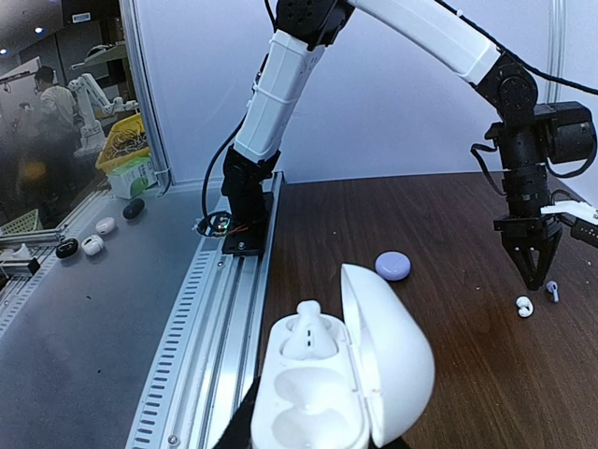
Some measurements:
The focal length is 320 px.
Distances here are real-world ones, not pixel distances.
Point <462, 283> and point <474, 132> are 0.46 metres apart.
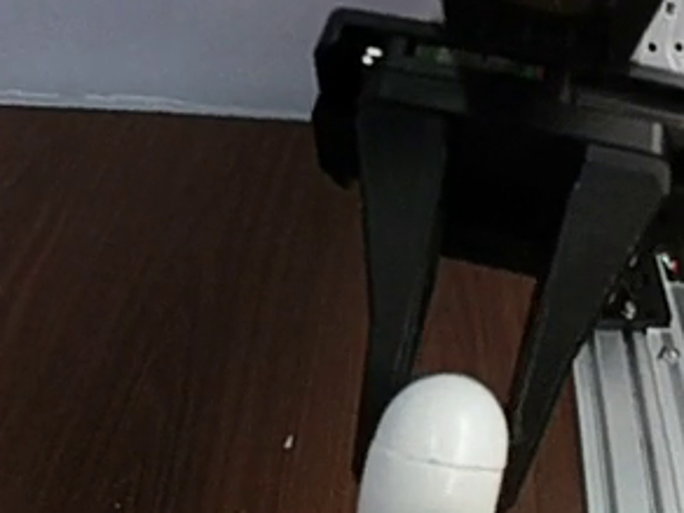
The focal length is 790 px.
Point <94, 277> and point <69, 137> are 0.21 metres apart.
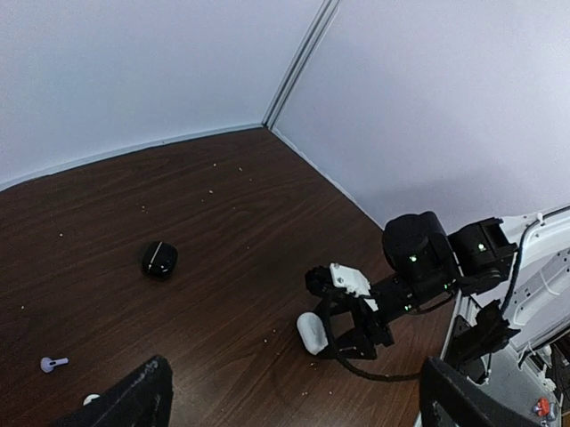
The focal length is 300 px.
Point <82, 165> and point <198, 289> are 0.32 metres apart.
